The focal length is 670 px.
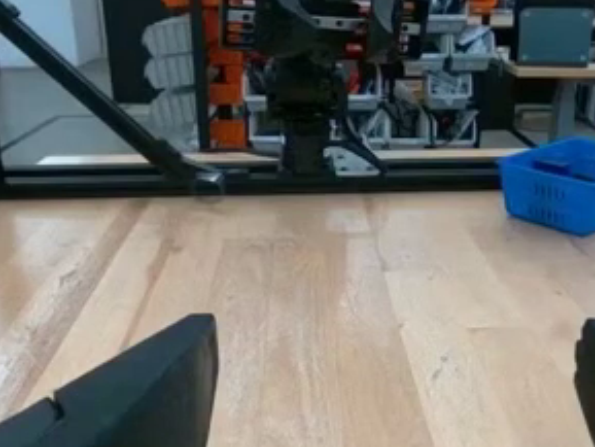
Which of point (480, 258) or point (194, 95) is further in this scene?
point (194, 95)

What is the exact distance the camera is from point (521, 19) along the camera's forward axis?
217.0cm

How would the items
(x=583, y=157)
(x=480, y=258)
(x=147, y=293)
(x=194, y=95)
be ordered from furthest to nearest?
(x=194, y=95) → (x=583, y=157) → (x=480, y=258) → (x=147, y=293)

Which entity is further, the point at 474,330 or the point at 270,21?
the point at 270,21

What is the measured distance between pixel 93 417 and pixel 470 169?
0.76m

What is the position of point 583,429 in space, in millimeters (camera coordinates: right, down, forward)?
(159, 114, 359)

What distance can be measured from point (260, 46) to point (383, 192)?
267 millimetres

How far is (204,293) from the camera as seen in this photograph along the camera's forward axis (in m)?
0.53

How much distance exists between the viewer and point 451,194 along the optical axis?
74.6 centimetres

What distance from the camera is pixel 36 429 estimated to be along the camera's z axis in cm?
6.8

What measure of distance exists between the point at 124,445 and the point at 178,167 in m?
0.69

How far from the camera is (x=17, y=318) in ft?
1.64

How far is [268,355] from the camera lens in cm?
44.1

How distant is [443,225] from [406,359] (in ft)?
0.83

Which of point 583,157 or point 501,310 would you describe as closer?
point 501,310

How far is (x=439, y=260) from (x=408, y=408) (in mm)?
216

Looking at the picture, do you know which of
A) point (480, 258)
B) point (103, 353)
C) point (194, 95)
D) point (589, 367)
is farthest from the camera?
point (194, 95)

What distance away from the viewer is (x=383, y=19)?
1.801 ft

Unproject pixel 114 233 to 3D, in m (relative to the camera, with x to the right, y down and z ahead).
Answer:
(-0.177, 0.010, 0.657)

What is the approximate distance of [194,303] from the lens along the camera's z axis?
1.683 ft

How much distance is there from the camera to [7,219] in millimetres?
701

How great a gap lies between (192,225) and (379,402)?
338mm

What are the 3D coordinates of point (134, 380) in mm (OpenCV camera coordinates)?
(-19, 19, 80)
